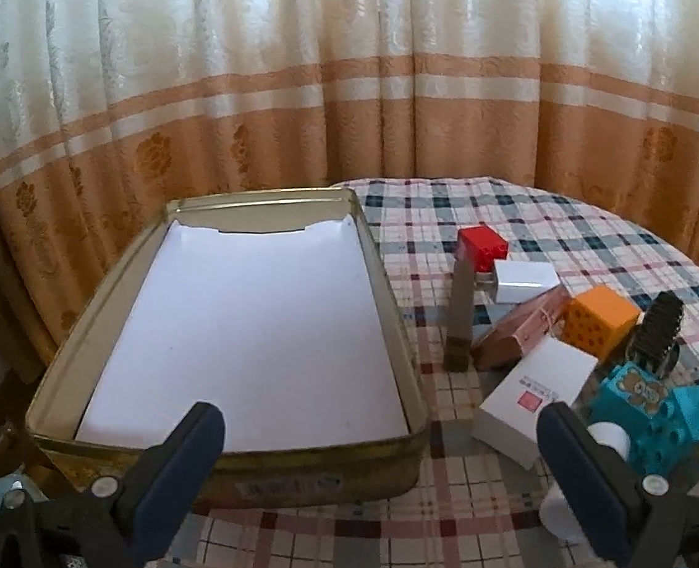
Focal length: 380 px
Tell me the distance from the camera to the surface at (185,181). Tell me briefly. 64.4 centimeters.
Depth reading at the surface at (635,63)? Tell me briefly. Maybe 42.7 centimeters.
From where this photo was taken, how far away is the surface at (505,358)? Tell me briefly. Close to 20.6 centimeters.
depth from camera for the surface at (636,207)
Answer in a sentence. It's 61.5 centimeters away.
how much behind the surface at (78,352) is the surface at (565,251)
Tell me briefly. Around 15.5 centimeters deeper.
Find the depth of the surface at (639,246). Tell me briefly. 32.5 centimeters, roughly.
